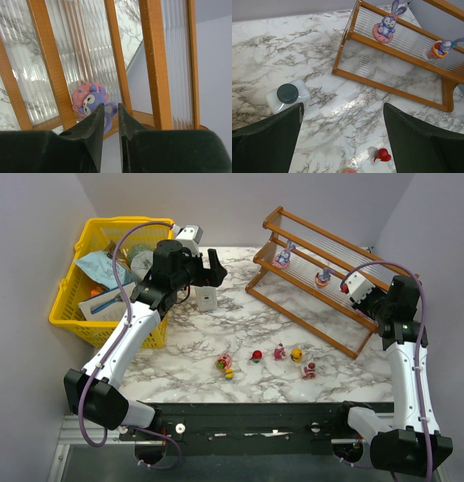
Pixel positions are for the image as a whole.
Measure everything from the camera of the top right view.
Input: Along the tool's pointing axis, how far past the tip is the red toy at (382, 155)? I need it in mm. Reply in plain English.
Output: Still 28mm.
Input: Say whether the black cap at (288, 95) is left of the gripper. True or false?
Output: true
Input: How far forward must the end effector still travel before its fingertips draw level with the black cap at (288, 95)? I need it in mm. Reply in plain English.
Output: Close to 67mm.
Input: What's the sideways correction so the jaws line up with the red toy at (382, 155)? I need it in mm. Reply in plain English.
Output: Maybe 102mm right.
